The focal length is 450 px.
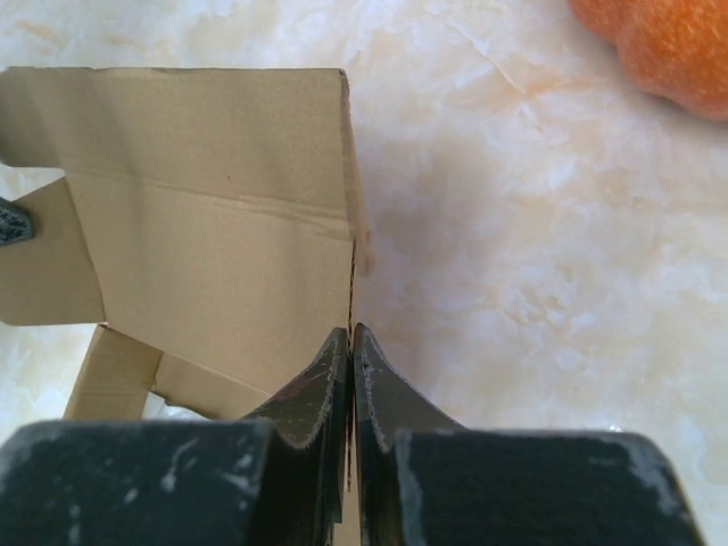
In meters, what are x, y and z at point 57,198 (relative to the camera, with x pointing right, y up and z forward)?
(-0.153, 0.039, 0.220)

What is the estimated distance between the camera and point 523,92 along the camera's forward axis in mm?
264

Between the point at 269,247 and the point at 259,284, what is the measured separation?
0.060ft

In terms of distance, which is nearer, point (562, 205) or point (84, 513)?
point (84, 513)

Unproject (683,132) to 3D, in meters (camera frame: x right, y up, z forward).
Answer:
(0.172, 0.078, 0.237)

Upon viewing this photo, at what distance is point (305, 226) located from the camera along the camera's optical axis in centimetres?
16.1

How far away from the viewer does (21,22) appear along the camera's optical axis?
0.402 meters

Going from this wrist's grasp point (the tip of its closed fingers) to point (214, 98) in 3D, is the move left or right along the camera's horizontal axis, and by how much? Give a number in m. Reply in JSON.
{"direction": "left", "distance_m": 0.047}

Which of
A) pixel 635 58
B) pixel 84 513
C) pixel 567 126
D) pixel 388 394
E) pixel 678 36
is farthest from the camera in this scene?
pixel 567 126

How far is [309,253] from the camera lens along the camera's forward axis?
0.163m

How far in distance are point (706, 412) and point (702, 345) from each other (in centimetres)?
3.2

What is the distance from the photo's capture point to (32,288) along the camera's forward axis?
0.231 m

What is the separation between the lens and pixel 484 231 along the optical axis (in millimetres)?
258

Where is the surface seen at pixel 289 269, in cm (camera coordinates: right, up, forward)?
(-2.8, 0.3, 17.0)

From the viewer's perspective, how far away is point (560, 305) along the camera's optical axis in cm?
24.1

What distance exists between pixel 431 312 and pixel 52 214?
0.676 ft

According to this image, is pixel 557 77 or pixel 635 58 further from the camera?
pixel 557 77

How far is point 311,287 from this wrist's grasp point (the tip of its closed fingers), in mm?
30

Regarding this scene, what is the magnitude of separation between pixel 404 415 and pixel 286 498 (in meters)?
0.044

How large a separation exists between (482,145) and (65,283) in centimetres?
24.8

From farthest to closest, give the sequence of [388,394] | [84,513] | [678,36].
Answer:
[678,36] → [388,394] → [84,513]

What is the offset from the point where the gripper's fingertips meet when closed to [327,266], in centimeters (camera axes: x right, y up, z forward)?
(-1.0, 2.4, 1.3)

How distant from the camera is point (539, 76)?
263 millimetres

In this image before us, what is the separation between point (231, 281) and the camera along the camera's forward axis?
0.617ft

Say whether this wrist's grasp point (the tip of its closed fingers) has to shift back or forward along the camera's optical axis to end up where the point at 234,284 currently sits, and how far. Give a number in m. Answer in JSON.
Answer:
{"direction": "forward", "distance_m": 0.039}

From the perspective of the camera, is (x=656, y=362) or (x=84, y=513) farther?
(x=656, y=362)

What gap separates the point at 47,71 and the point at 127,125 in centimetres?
4.2
